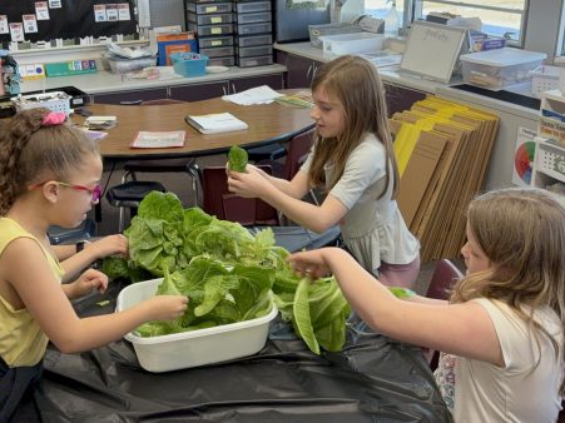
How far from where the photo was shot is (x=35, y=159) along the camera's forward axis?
1439 mm

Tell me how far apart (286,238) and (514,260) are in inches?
36.9

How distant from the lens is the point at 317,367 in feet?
4.77

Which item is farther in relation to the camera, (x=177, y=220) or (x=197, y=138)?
(x=197, y=138)

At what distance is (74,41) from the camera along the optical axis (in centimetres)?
530

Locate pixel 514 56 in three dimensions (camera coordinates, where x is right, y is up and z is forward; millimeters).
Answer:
(1277, 853, 3839)

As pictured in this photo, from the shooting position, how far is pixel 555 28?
391 centimetres

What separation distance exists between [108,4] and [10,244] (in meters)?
4.39

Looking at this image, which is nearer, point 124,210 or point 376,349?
point 376,349

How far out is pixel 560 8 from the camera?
3861 millimetres

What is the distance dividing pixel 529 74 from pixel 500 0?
2.75 ft

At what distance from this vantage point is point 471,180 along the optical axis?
3649 millimetres

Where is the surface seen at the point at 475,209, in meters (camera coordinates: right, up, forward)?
(0.38, 0.00, 1.38)

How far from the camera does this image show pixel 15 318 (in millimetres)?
1415

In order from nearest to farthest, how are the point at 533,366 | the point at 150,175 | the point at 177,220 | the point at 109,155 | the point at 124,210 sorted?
the point at 533,366 → the point at 177,220 → the point at 109,155 → the point at 124,210 → the point at 150,175

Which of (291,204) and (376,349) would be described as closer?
(376,349)

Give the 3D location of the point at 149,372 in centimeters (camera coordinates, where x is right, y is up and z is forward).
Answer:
(-27, -33, 141)

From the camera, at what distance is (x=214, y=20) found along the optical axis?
5.34 meters

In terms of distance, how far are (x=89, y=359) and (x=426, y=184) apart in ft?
8.23

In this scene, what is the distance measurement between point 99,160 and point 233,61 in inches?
163

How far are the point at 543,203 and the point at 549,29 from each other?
298cm

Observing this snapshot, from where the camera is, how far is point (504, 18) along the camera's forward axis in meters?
4.38

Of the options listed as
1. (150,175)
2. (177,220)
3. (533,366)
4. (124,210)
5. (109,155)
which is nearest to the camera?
(533,366)
